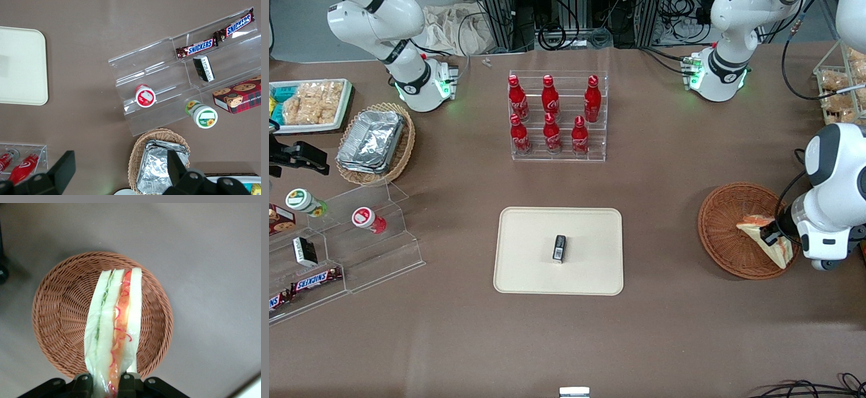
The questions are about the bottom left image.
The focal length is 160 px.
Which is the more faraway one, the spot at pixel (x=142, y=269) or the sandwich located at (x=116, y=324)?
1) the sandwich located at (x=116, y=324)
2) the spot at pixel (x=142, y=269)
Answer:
2
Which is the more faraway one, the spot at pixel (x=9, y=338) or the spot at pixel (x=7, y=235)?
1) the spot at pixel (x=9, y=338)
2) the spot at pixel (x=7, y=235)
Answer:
1
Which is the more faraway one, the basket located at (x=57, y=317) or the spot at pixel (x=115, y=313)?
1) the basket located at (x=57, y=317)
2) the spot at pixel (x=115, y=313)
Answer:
1
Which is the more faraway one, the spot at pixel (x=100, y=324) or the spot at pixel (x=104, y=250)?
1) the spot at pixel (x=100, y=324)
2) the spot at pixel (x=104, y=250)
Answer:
2
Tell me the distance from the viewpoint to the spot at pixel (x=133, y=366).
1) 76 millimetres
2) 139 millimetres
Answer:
2
